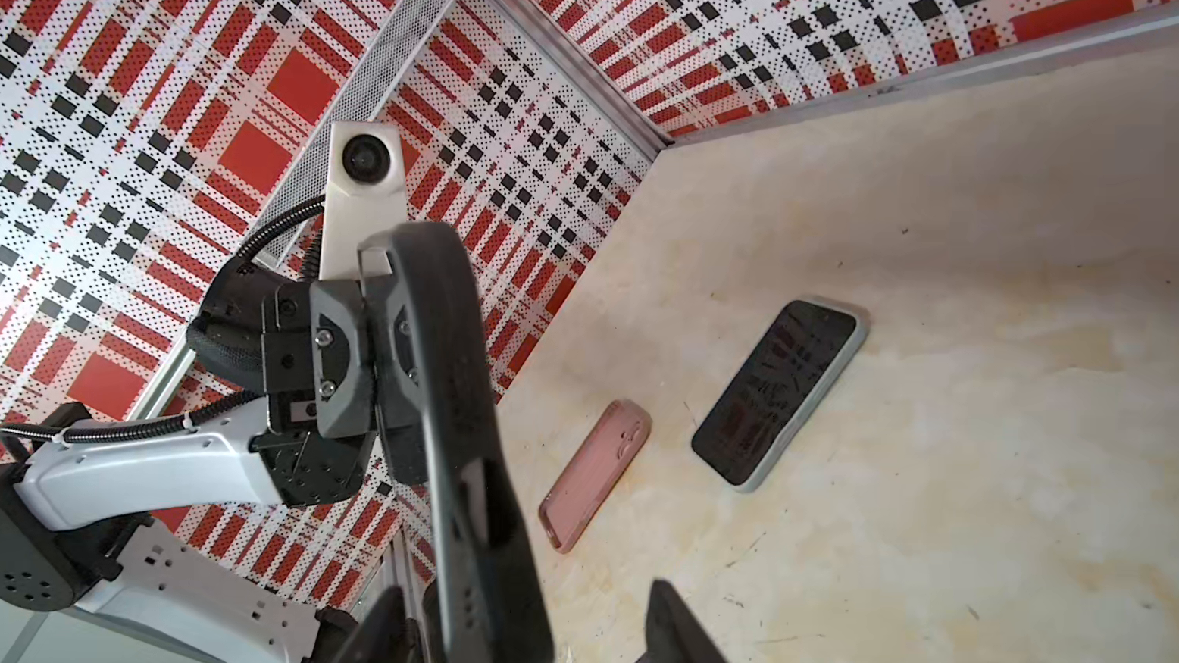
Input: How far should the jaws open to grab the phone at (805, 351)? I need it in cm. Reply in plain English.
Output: From the image, the width of the phone at (805, 351) is estimated at 6.7 cm.
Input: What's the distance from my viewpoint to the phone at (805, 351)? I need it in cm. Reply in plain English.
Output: The estimated depth of the phone at (805, 351) from the camera is 38.6 cm.
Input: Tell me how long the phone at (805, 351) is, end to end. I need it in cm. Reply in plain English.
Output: Lengthwise, the phone at (805, 351) comes in at around 15.0 cm.
